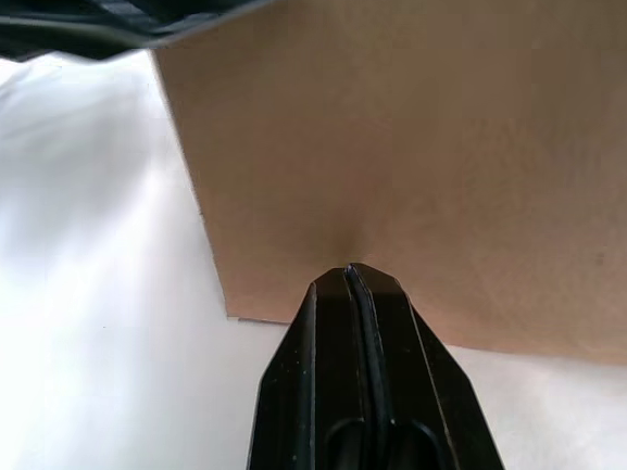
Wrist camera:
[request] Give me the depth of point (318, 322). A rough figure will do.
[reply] 7 cm
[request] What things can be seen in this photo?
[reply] Black gripper parts, a flat brown sheet, a white surface
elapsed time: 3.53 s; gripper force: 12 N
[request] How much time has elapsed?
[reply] 3.53 s
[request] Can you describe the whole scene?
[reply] A flat brown piece that looks like cardboard lies on a bright white surface. A black, tapered gripper finger reaches up from the bottom edge, and another dark, shiny part shows at the top left.
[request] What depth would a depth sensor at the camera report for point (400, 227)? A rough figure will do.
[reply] 9 cm
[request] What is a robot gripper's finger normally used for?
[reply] It is used to grasp and hold objects.
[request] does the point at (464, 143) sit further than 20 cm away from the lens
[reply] nope
